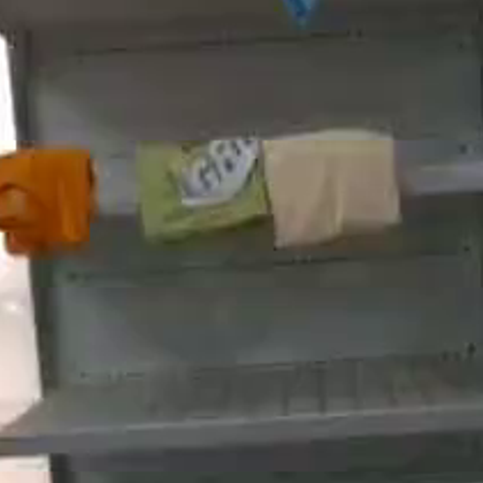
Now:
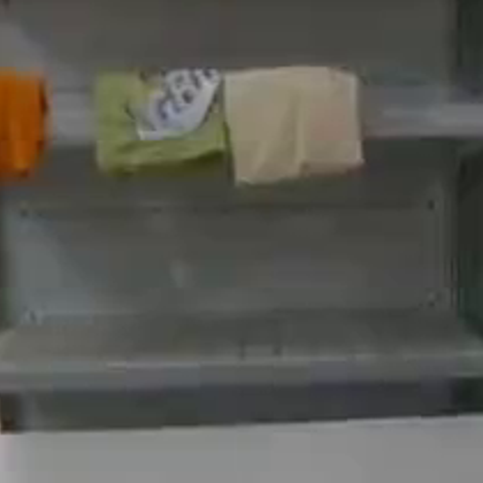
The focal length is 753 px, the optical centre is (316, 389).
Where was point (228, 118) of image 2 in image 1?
[269, 183]
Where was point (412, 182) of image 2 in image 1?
[449, 232]
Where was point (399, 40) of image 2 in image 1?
[430, 95]
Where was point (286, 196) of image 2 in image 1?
[325, 251]
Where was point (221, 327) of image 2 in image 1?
[266, 382]
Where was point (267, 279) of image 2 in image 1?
[309, 332]
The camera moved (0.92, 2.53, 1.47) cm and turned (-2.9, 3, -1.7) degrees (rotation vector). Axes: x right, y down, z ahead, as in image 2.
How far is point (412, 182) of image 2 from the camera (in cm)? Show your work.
Same point in image 1: (449, 232)
Lens distortion: small
With the camera's turn undone = (449, 232) rotated by (2.9, -3, 1.7) degrees = (415, 197)
Shift in y = 197 - 182 = 15 px
Pixels from centre = 197 - 389 = -192 px
Depth = (focal length * move down - pixels from centre * move ahead) / shift = (753 * 2.53 - (-192) * 1.47) / 15 = (1905.09 - (-282.24)) / 15 = 2187.33 / 15 = 145.8 cm
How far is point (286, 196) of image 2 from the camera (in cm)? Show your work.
Same point in image 1: (325, 251)
Lens distortion: small
With the camera's turn undone = (325, 251) rotated by (2.9, -3, 1.7) degrees = (290, 211)
Shift in y = 211 - 196 = 15 px
Pixels from centre = 211 - 389 = -178 px
Depth = (focal length * move down - pixels from centre * move ahead) / shift = (753 * 2.53 - (-178) * 1.47) / 15 = (1905.09 - (-261.66)) / 15 = 2166.75 / 15 = 144.4 cm
